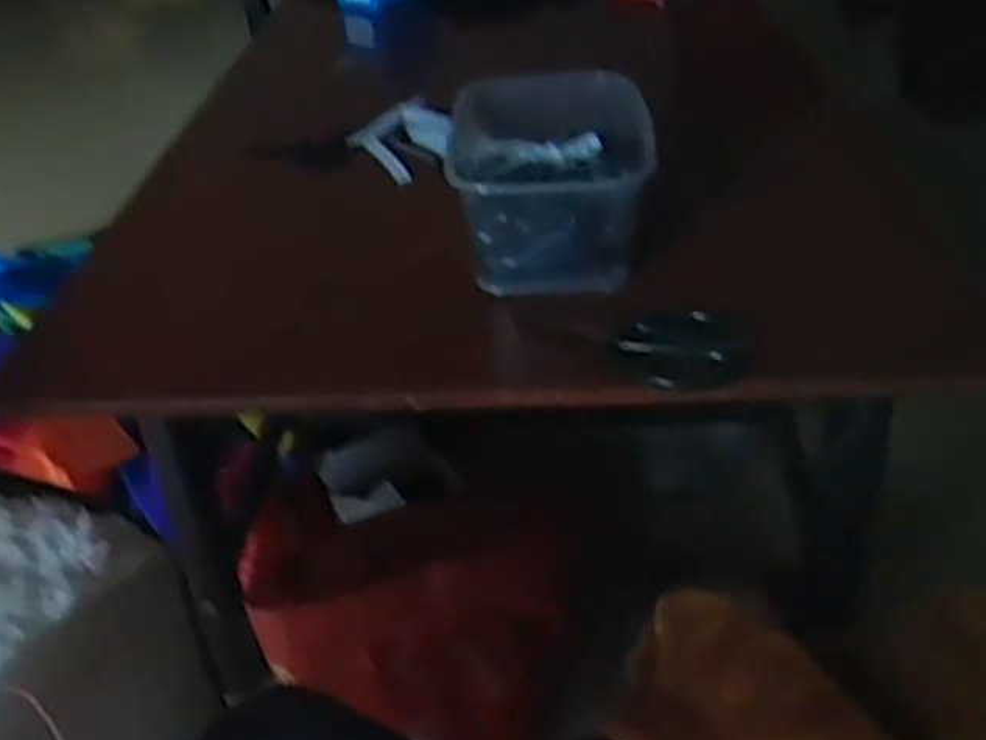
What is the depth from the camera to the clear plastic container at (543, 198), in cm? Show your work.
Edge pixels: (550, 73), (550, 294)
Physical size across the view ≈ 17.2 cm
Apparent size = 294 − 73 = 221 px
Focal length ≈ 1030 px
Distance from the camera = focal length × physical size / apparent size = 1030 × 17.2 / 221 = 80.2 cm
